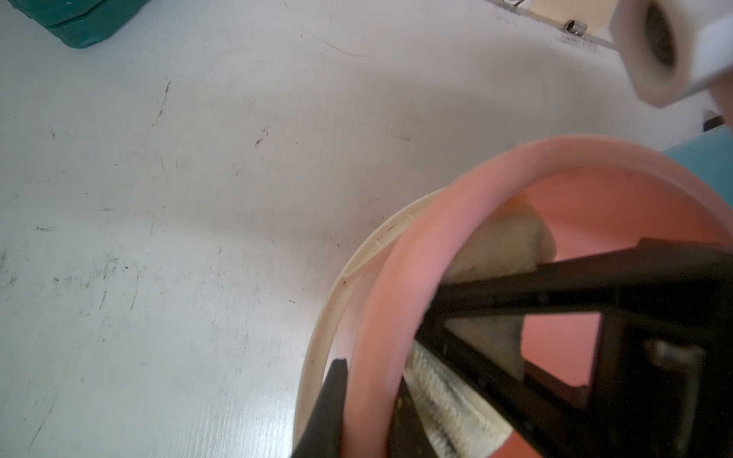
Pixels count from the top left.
As seen in the photo, which lies farther from the camera: point x=99, y=274 or point x=389, y=28?
Point x=389, y=28.
Camera distance of point x=72, y=265 (cm)? No need to be exact.
About 21 centimeters.
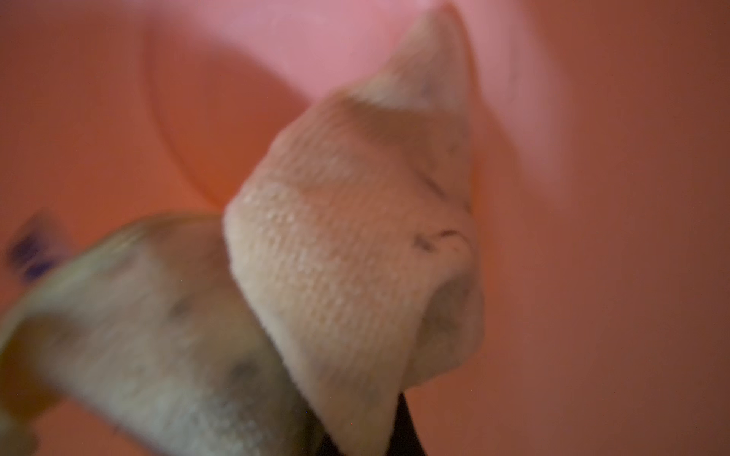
Camera distance of point x=315, y=188 (cm)? No need to be exact.
About 7 centimeters.
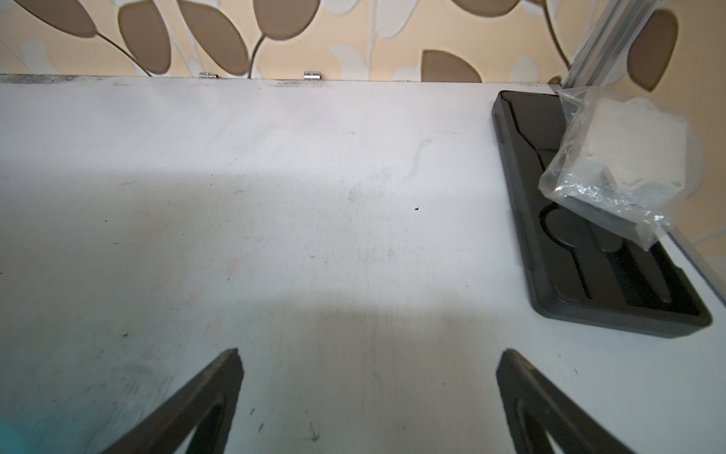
Camera distance of the black tray at x=581, y=255 (cm)? No need to be exact.
About 17 centimeters.
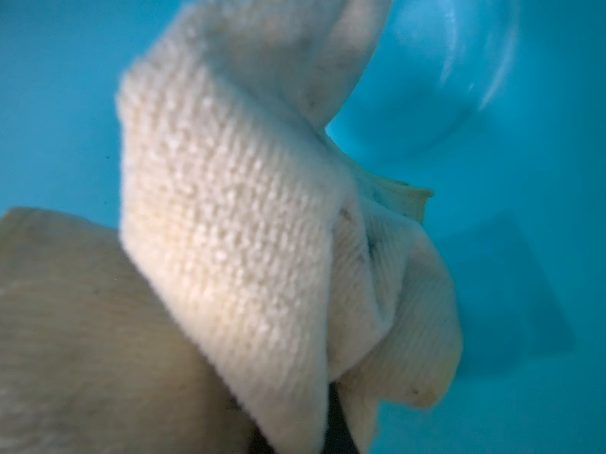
Camera distance of point x=76, y=238 (cm)? No need to be exact.
About 6 centimeters.
